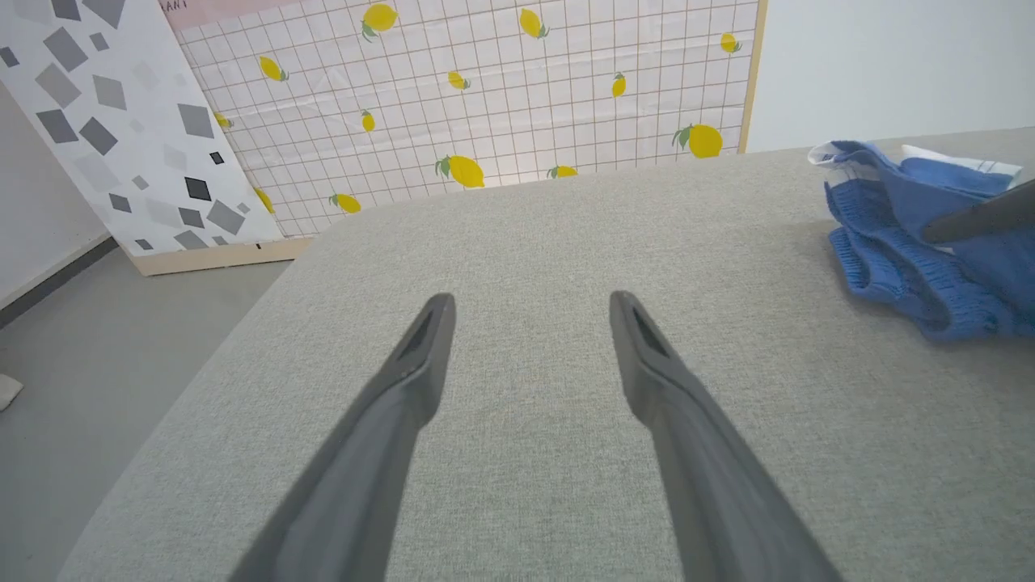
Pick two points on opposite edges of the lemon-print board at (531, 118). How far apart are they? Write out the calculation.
Actual size ~ 127.6 cm
Edges: (216, 118), (744, 118)
Apparent size = 744 - 216 = 528 px
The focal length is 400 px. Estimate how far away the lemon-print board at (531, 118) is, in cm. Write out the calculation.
Distance = focal length * actual size / apparent size = 400 * 127.6 / 528 = 96.7 cm
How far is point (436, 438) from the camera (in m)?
0.229
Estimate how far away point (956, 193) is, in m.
0.192
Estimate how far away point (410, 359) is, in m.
0.085
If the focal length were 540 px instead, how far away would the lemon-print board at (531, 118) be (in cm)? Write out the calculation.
Distance = focal length * actual size / apparent size = 540 * 127.6 / 528 = 130.5 cm
